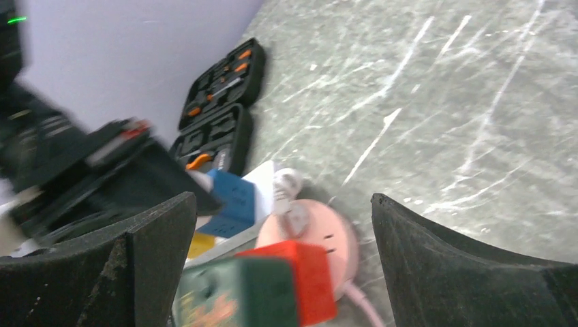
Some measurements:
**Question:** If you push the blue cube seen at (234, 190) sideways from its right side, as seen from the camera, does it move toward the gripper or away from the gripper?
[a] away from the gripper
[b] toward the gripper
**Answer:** a

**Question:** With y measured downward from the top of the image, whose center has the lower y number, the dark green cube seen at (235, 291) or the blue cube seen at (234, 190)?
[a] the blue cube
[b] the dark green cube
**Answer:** a

